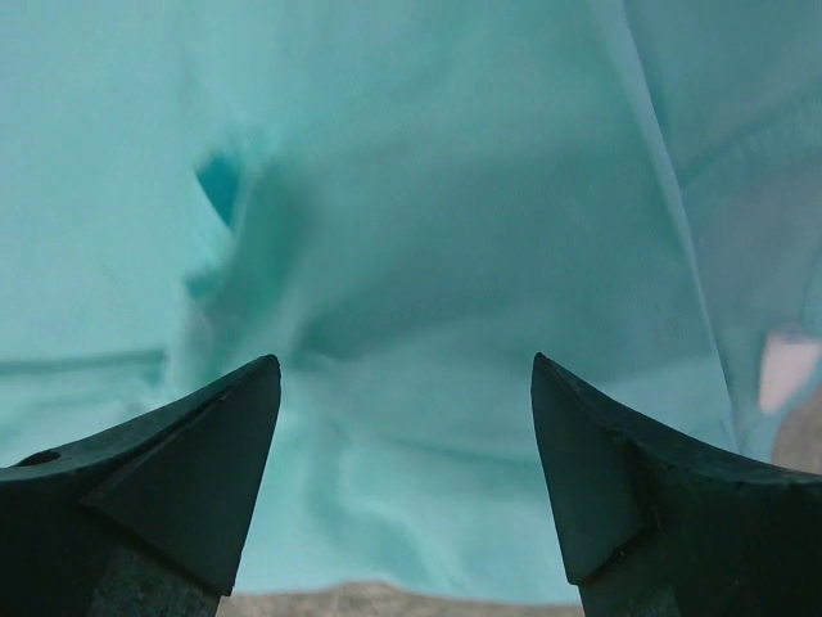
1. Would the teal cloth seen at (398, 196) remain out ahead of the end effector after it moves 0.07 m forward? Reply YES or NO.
NO.
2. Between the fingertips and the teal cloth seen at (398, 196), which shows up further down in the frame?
The fingertips.
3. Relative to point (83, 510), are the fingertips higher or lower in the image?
Higher.
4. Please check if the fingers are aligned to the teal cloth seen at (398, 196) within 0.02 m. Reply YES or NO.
NO.
